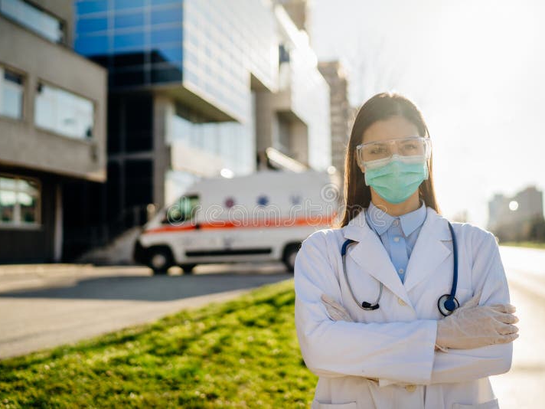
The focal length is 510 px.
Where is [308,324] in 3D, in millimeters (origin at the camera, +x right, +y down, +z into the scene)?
(131, 432, 1835)

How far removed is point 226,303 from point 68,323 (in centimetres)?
241

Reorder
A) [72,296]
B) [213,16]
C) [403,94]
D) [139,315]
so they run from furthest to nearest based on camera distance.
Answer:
[213,16], [72,296], [139,315], [403,94]

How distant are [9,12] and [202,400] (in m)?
20.1

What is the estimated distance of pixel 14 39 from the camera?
1791 centimetres

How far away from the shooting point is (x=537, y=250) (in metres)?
43.3

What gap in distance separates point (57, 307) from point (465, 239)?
26.5 ft

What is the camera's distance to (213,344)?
17.6ft

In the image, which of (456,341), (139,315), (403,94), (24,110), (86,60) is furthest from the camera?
(86,60)

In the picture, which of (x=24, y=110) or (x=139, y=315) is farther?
(x=24, y=110)

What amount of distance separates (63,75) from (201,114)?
11.6 metres

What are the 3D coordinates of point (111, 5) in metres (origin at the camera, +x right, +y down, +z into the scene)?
(-8.62, -10.63, 27.44)

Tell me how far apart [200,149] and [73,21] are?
10.5 meters

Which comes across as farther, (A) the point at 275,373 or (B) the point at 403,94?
(A) the point at 275,373

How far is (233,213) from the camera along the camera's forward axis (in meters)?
15.0

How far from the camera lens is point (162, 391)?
3.85 metres

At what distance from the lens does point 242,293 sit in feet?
34.4

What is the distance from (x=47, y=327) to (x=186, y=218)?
8.65 m

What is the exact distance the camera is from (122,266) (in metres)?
22.7

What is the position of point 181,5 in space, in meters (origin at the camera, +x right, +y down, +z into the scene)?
(-4.63, -10.14, 26.10)

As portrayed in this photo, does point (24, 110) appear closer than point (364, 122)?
No

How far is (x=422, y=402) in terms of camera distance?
5.71ft

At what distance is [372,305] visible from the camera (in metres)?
1.84
